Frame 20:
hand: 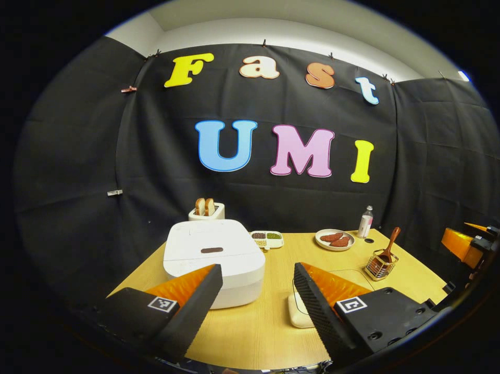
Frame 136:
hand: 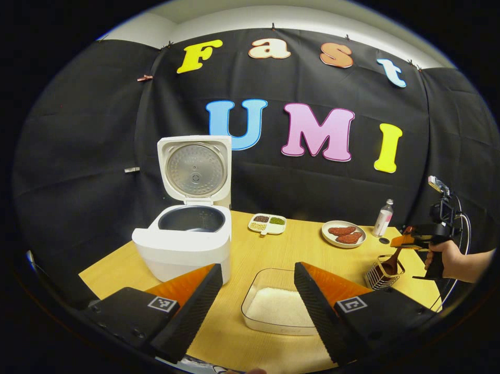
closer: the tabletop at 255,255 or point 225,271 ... Point 225,271.
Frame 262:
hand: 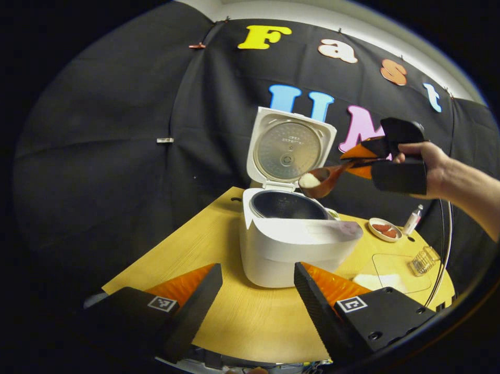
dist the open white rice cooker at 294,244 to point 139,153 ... 30 inches.
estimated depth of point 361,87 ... 23 inches.
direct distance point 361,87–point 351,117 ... 9 inches.
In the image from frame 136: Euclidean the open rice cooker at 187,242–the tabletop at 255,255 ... 12 inches.
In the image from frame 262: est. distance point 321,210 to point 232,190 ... 21 inches.
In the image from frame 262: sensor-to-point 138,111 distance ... 22 inches.
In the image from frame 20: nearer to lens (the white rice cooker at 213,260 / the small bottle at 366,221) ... The white rice cooker.
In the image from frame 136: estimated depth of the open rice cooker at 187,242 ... 12 inches.
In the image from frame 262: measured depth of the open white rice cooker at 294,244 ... 9 inches.
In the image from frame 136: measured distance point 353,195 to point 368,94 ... 24 inches.
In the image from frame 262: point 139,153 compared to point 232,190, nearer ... Point 139,153.
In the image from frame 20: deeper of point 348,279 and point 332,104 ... Point 332,104.
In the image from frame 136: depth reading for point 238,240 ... 24 inches.
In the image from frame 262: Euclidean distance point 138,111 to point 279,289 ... 35 inches.
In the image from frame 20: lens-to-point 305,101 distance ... 31 inches.
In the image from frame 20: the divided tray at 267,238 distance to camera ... 29 inches.
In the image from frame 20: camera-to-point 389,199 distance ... 32 inches.
